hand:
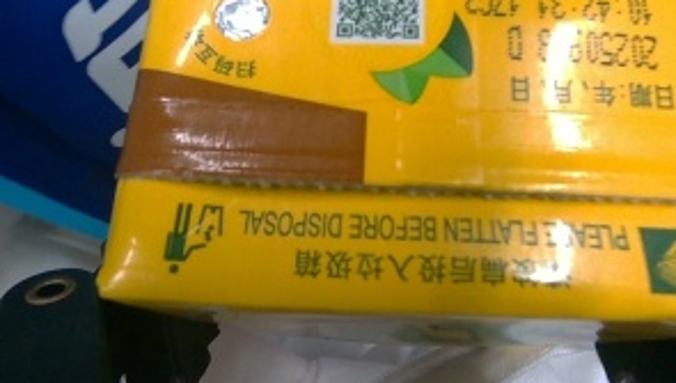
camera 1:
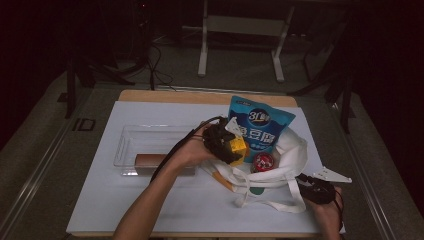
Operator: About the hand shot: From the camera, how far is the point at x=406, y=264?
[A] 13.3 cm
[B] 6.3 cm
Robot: B
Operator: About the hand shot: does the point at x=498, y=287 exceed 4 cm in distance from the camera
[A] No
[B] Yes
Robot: B
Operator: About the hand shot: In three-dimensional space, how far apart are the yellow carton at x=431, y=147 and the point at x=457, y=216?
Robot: 1.0 cm
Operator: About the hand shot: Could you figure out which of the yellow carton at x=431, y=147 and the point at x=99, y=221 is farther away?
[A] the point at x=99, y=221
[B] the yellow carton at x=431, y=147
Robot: A
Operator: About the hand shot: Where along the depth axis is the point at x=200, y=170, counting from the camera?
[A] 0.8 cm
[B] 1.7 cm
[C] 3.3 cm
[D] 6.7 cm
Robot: D
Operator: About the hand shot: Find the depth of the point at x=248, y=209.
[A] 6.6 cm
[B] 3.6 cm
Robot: A
